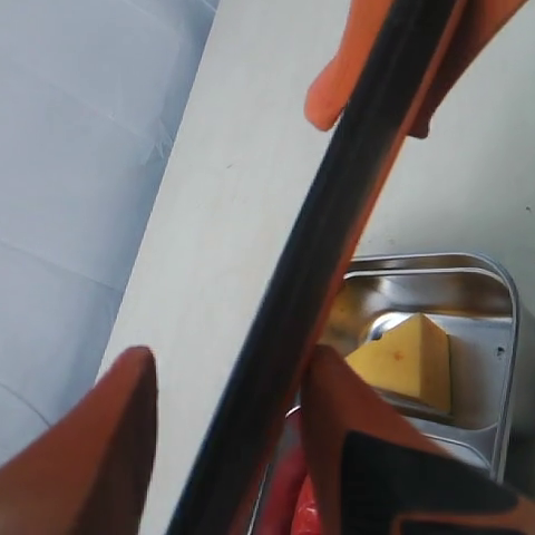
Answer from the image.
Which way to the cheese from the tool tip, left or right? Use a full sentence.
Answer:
From the hand's current position, the cheese is to the right.
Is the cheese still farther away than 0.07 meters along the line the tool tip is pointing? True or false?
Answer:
True
